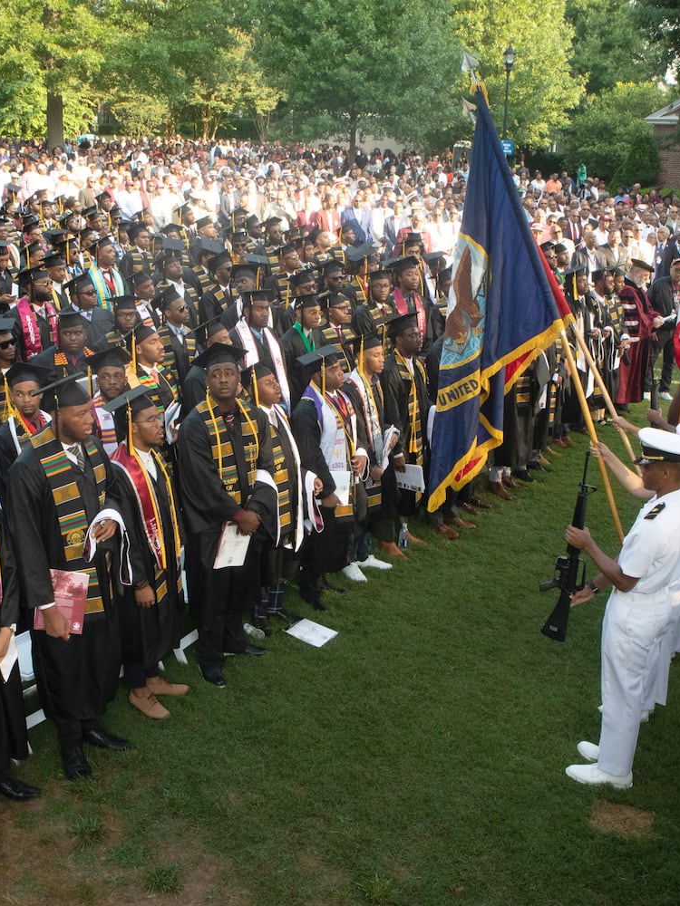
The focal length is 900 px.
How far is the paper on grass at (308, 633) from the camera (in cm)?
635.2
